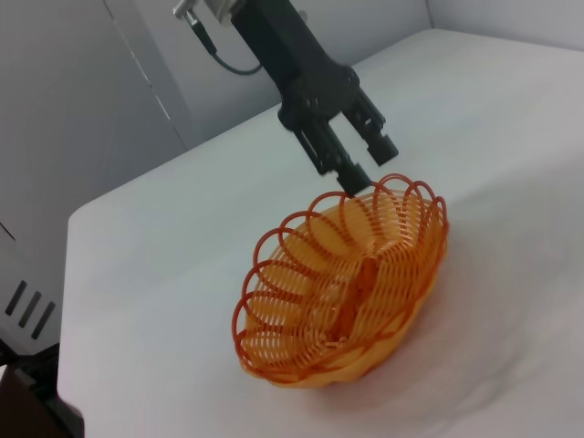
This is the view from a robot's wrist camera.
Q1. ok so the point seen at (56, 136) and point (188, 182), which one is further away from the camera in this shot
A1. The point seen at (56, 136)

Q2. How far away from the viewer does point (219, 419) sit (millimetres)?
A2. 359 mm

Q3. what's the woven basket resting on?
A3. a white tabletop

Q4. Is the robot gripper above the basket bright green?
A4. No, the gripper above the basket is black.

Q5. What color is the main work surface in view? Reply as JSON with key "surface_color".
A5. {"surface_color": "white"}

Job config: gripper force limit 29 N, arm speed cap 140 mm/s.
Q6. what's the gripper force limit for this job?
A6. 29 N

